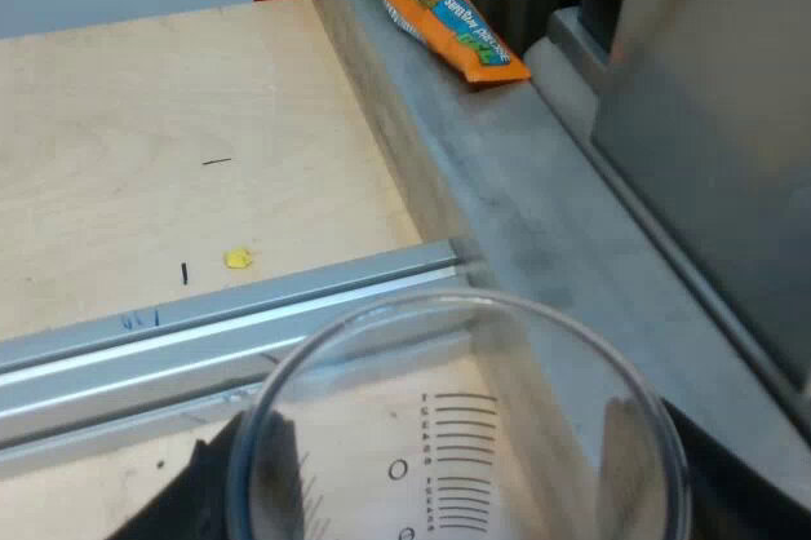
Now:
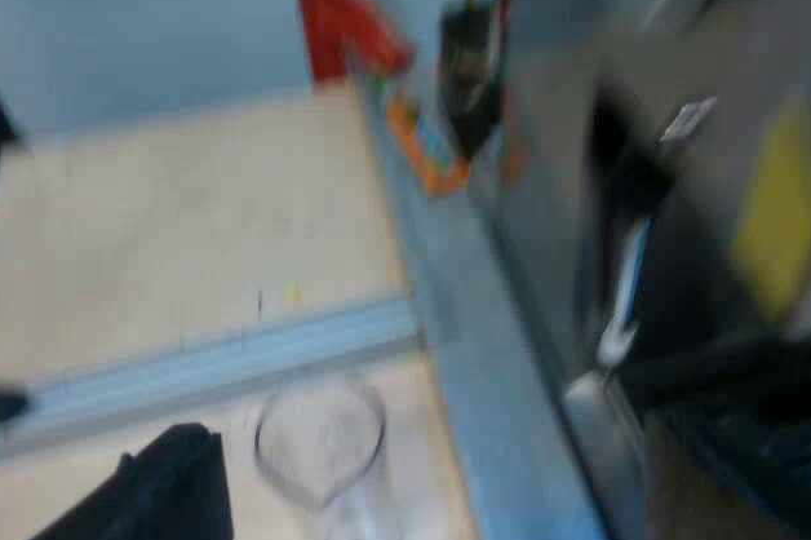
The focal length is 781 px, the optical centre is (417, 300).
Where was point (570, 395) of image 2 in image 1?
[808, 412]
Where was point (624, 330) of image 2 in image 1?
out of view
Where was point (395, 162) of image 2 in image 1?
[408, 52]
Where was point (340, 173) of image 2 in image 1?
[303, 97]
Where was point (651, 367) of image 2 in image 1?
out of view
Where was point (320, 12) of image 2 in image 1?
out of view
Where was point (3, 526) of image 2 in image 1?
out of view
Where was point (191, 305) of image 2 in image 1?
[62, 282]
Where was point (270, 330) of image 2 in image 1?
[207, 312]
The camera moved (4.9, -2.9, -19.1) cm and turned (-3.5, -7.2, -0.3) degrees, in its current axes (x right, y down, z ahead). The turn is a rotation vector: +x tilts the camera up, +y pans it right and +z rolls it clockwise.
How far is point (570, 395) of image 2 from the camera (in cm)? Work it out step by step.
Match in image 1: (808, 412)
Lens distortion: small
Without the rotation = (808, 412) rotated by (3.5, 7.2, 0.3) degrees = (936, 373)
Shift in x = 936 − 570 = 366 px
Pixels from centre = 936 − 417 = 519 px
Depth = (focal length × move right − pixels from centre × move ahead) / shift = (781 × 4.9 − 519 × (-19.1)) / 366 = (3826.9 − (-9912.9)) / 366 = 13739.8 / 366 = 37.5 cm
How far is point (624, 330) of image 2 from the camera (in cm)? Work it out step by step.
Match in image 1: out of view, so can't triangulate
Depth by eye ≈ 34.6 cm
